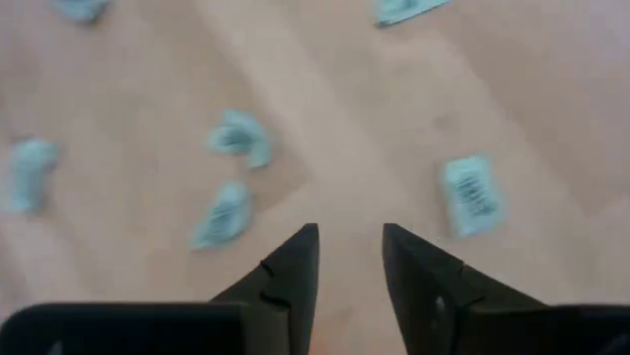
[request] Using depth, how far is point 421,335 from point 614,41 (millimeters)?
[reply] 286
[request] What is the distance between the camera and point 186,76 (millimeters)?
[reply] 258
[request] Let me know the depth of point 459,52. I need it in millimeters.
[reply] 245
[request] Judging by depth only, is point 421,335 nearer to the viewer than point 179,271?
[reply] Yep.
